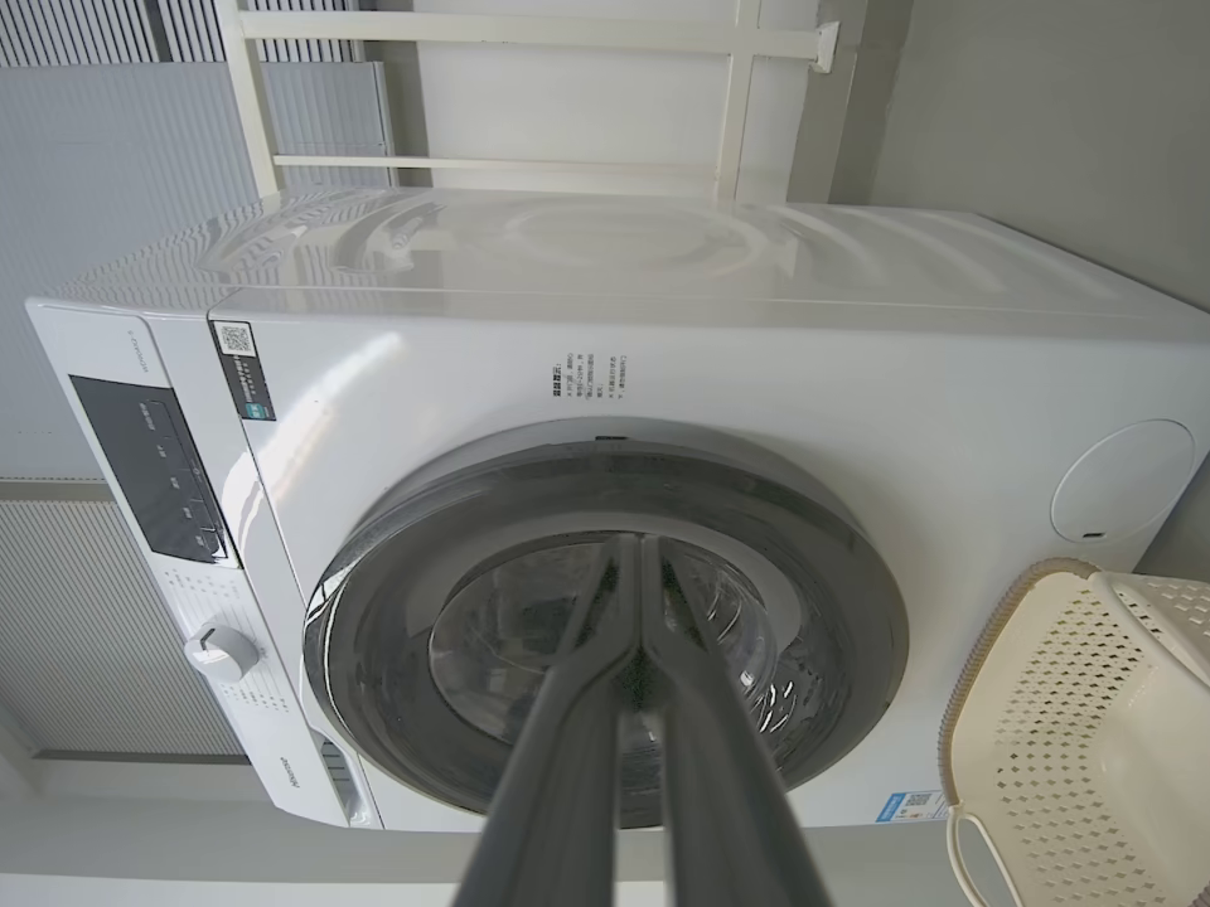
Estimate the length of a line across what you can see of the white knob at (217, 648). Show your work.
Actual size ≈ 5.0 cm
Edge pixels: (198, 631), (244, 674)
Apparent size = sqrt((244 - 198)^2 + (674 - 631)^2) = 63 px
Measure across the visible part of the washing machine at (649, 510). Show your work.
Actual size ≈ 75.7 cm
Edge pixels: (122, 510), (1170, 510)
Apparent size = 1170 - 122 = 1048 px
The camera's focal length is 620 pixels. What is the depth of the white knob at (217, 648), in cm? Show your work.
Distance = focal length * actual size / apparent size = 620 * 5.0 / 63 = 49.2 cm
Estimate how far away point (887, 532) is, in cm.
44.8
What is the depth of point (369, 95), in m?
0.900
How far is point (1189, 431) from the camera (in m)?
0.405
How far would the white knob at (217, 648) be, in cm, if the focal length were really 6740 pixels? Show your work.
Distance = focal length * actual size / apparent size = 6740 * 5.0 / 63 = 534.9 cm
